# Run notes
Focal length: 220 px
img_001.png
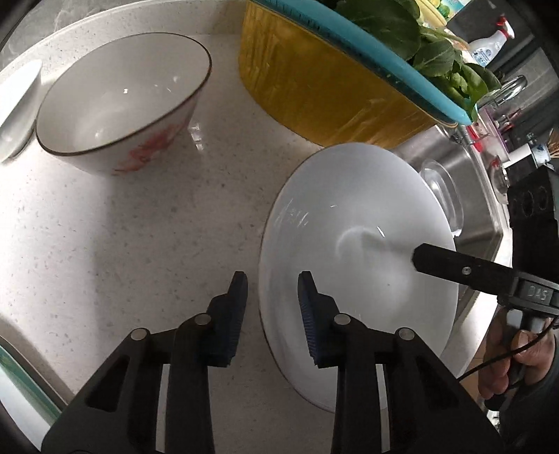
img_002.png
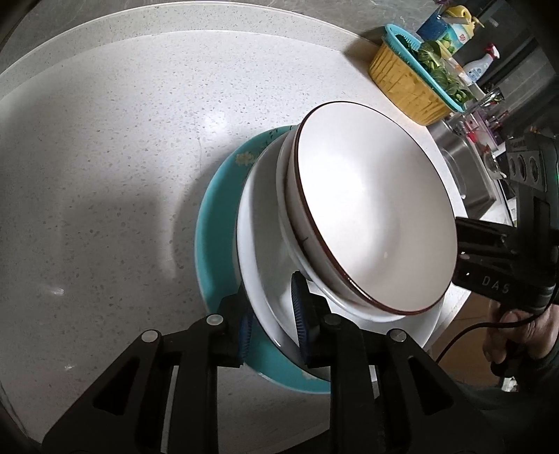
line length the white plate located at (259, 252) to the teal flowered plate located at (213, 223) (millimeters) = 46
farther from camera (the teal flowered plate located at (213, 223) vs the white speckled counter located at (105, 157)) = white speckled counter
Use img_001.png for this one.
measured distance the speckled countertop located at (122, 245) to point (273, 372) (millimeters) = 152
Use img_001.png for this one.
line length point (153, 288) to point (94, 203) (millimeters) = 86
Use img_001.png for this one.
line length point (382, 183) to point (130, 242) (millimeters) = 203
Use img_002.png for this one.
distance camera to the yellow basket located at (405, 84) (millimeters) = 355
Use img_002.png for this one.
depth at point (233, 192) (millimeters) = 151
